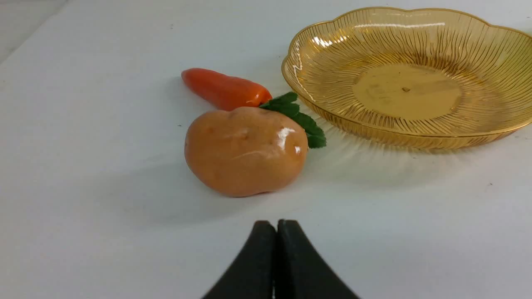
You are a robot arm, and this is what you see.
**Question:** Suppose the photo is turned upside down. Does the potato near 246,146 end up nearer the top than the carrot near 231,92?
**Answer:** yes

**Question:** Suppose the wrist-camera picture is spun 180 degrees. Of the carrot near 231,92 or the potato near 246,146, which ends up closer to the image's bottom?
**Answer:** the carrot

